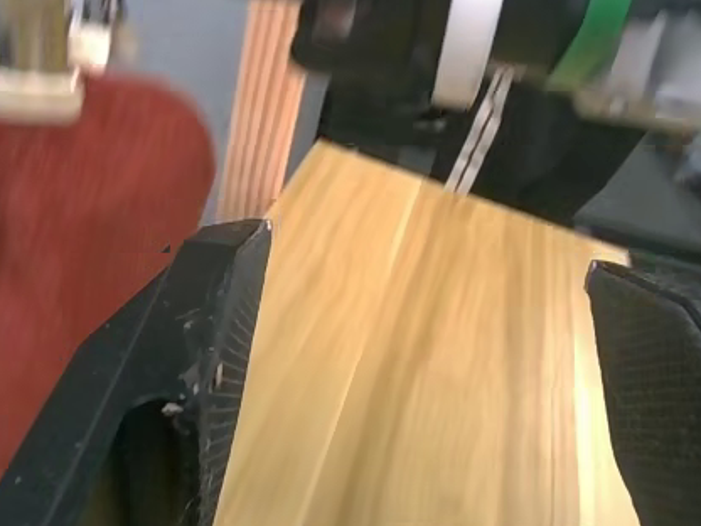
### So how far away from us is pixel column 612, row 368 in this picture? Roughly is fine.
9 cm

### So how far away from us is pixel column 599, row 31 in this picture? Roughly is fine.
14 cm

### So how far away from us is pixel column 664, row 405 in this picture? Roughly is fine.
8 cm

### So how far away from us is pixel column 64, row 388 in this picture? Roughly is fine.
7 cm

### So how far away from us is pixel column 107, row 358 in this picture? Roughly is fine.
7 cm

